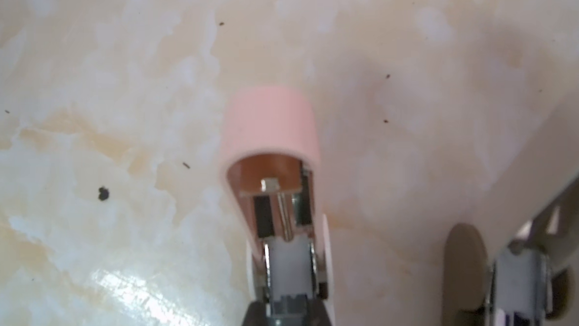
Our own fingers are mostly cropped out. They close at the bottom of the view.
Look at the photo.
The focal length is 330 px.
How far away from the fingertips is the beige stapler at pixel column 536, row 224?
0.076 meters.
